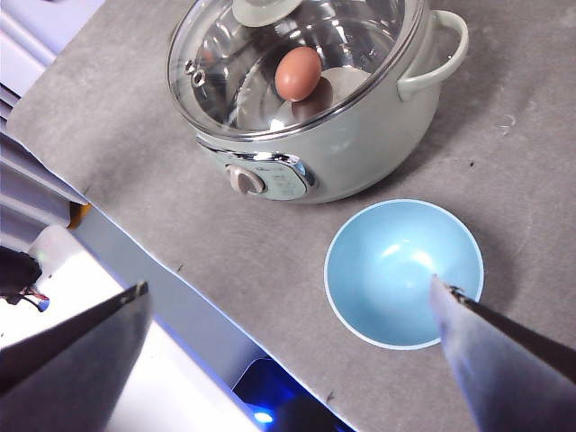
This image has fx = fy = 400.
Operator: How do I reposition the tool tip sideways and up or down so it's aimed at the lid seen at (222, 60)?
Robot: For a straight-on approach to the lid seen at (222, 60), shift the end effector 7.3 cm left and 6.9 cm up.
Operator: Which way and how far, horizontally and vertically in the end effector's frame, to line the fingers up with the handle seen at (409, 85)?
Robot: To line the gripper up with the handle seen at (409, 85) in its own frame, it should move 8.6 cm right and 5.3 cm up.
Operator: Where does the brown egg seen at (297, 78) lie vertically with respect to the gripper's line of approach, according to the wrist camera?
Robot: The vertical component of the brown egg seen at (297, 78)'s offset from the gripper axis, in the wrist image, is 5.3 cm up.
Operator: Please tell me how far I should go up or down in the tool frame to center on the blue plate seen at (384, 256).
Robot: The up/down offset of the blue plate seen at (384, 256) from the tool axis, in the gripper's frame, is 9.5 cm down.
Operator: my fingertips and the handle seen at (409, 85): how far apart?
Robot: From the end effector fingertips to the handle seen at (409, 85) it is 22.9 cm.
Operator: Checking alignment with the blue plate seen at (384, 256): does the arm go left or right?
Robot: Horizontally, the blue plate is offset from the gripper to the right.
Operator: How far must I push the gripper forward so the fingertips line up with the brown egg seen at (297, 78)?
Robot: In the pointing direction, the distance still to close between the jaws and the brown egg seen at (297, 78) is 30.5 cm.
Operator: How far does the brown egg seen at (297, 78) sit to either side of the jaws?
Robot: Compared with the fingertips, the brown egg seen at (297, 78) sits off to the side by 0.3 cm right.
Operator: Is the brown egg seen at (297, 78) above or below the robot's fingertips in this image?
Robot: In the image, the brown egg seen at (297, 78) is above the robot's fingertips.
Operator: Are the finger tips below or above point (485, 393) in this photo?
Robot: The finger tips appear above point (485, 393) in the photo.
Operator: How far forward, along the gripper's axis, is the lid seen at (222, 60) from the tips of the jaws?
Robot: Along where the gripper points, the separation between its tips and the lid seen at (222, 60) is 32.6 cm.
